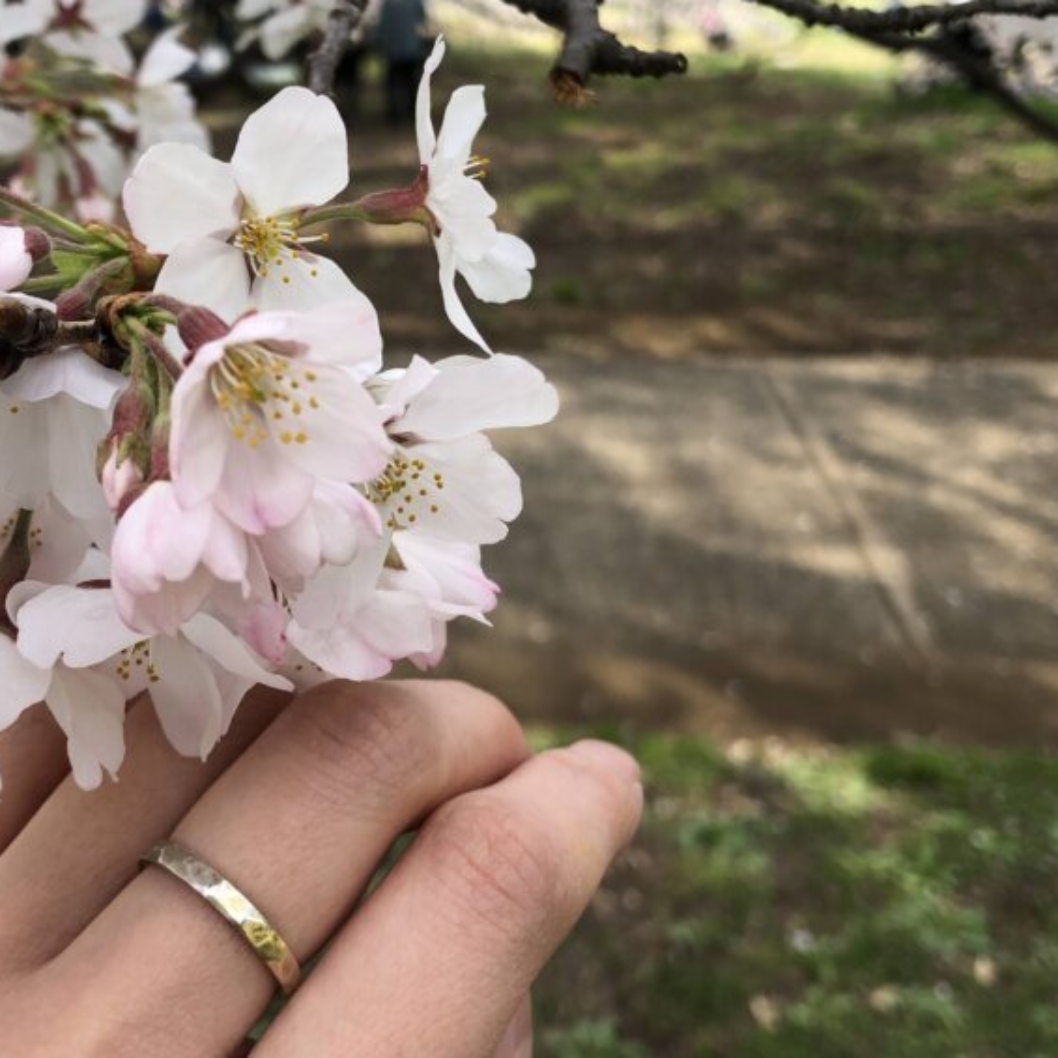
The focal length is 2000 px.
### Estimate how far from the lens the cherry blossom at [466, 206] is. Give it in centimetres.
approximately 21.5 centimetres

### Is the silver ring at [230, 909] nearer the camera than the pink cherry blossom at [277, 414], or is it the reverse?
the pink cherry blossom

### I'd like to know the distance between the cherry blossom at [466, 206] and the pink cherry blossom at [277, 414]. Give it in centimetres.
approximately 4.4 centimetres

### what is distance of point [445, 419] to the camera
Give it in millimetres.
approximately 209 millimetres

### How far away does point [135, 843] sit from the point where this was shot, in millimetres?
approximately 245 millimetres

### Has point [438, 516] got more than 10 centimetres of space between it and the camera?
yes

